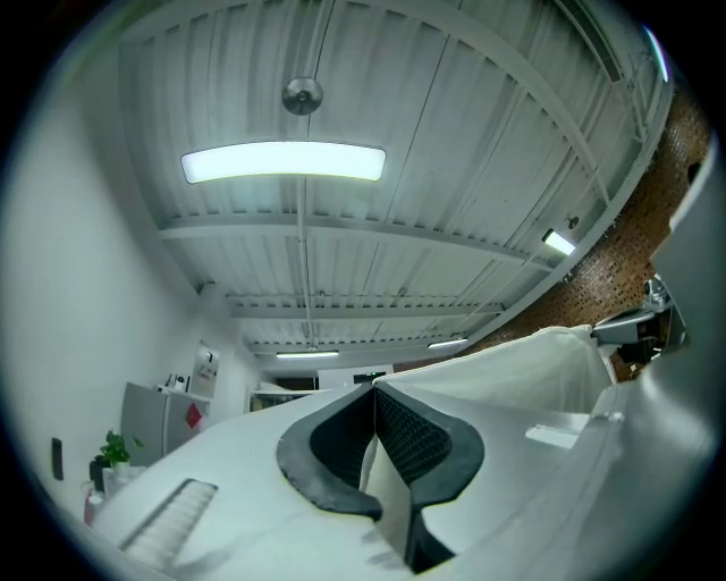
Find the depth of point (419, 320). Its depth is about 134.2 inches.
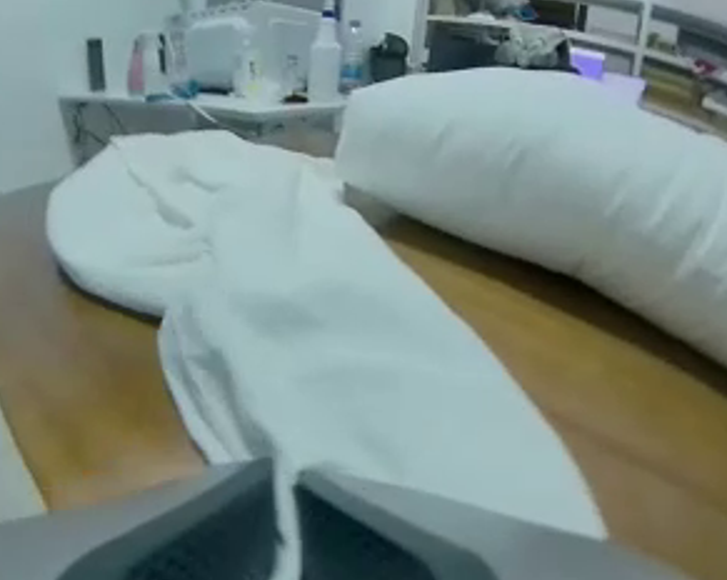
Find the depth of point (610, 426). Its depth is about 6.6 inches.
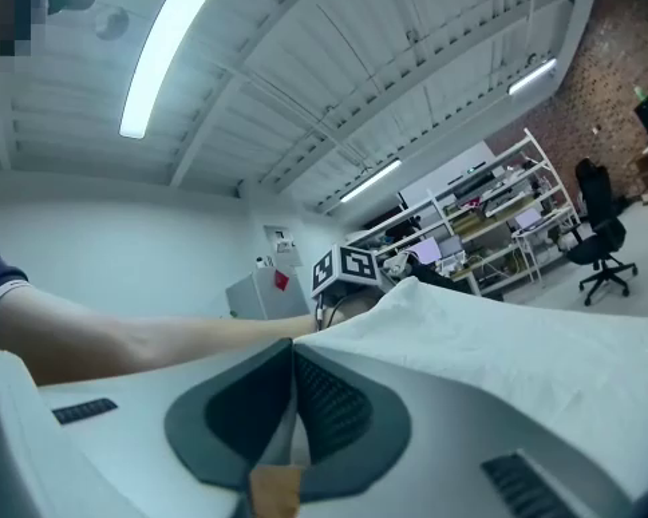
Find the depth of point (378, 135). Its depth is about 105.6 inches.
